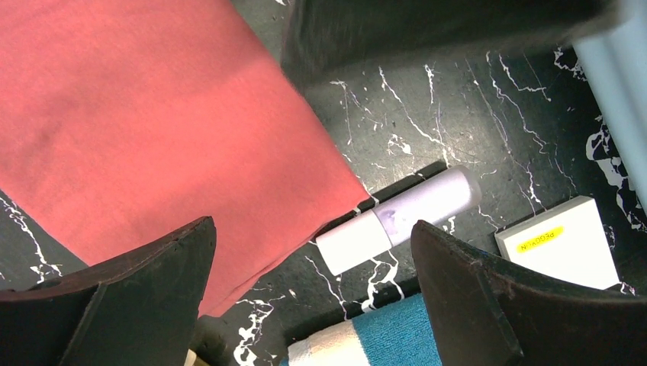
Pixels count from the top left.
Which direction, left or right, aligns the end effector with the pink cloth at x=162, y=131?
=> left
Find the distance between the pink cloth at x=162, y=131 and the camera. Answer in inches.
=> 8.2
